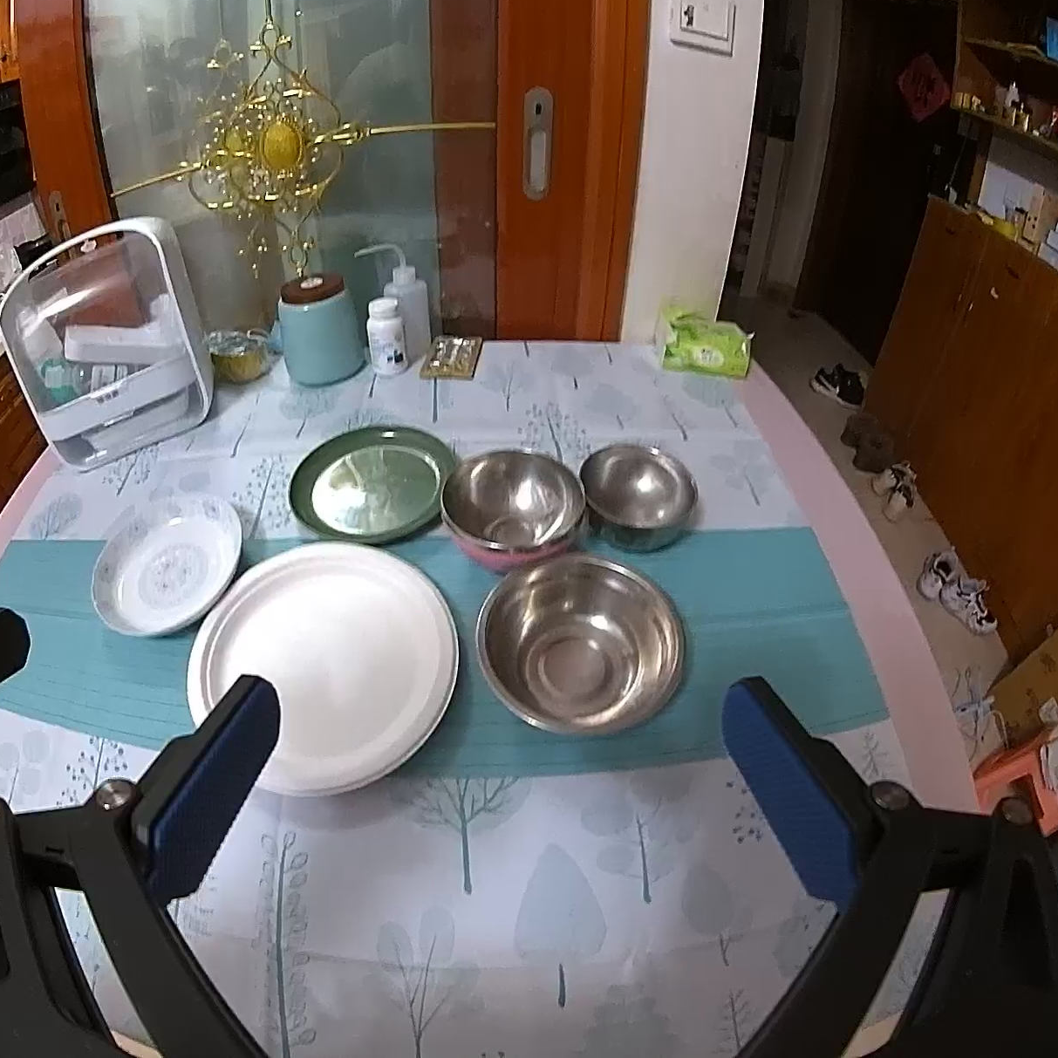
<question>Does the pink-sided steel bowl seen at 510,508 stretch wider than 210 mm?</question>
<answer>No</answer>
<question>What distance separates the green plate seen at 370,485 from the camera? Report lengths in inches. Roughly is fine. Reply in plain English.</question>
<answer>From the viewpoint of this photo, the green plate seen at 370,485 is 21 in away.</answer>
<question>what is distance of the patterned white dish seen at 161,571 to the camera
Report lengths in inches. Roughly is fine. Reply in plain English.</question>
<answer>The patterned white dish seen at 161,571 appears at a camera distance of 18 in.</answer>
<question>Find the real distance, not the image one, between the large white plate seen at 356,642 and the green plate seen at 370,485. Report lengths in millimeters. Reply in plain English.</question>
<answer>The vector from the large white plate seen at 356,642 to the green plate seen at 370,485 has a length of 185 mm.</answer>
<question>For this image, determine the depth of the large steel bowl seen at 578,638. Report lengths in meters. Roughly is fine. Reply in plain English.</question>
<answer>Measured from the camera, the large steel bowl seen at 578,638 is 0.42 m away.</answer>
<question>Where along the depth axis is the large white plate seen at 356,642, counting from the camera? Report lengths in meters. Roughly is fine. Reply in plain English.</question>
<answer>Along the camera's viewing axis, the large white plate seen at 356,642 is 0.42 m out.</answer>
